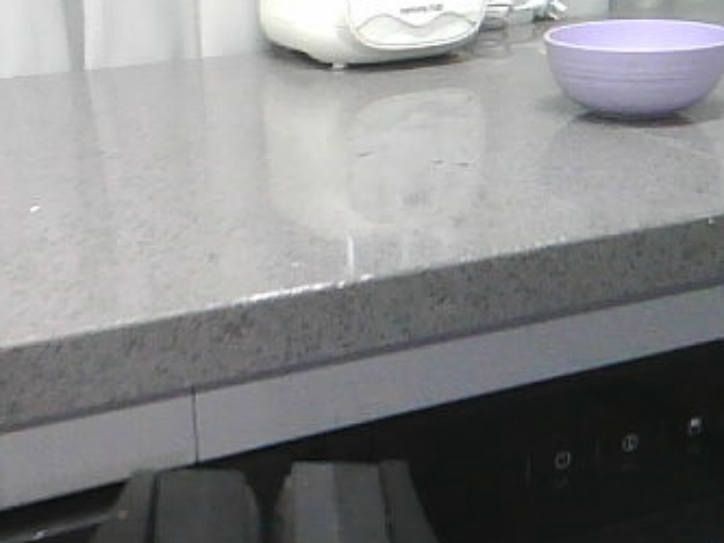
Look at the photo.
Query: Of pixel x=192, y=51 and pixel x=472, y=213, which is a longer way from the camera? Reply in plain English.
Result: I'd go with pixel x=192, y=51.
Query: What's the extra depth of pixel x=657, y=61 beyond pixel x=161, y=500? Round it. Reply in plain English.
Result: Around 65 cm deeper.
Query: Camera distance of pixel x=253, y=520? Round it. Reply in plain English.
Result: That's 11 cm.
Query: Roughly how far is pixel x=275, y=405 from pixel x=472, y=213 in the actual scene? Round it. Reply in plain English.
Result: It's about 17 cm.
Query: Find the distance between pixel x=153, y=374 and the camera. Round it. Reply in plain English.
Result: Close to 51 cm.
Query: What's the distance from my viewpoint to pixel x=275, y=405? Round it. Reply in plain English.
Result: Looks like 55 cm.
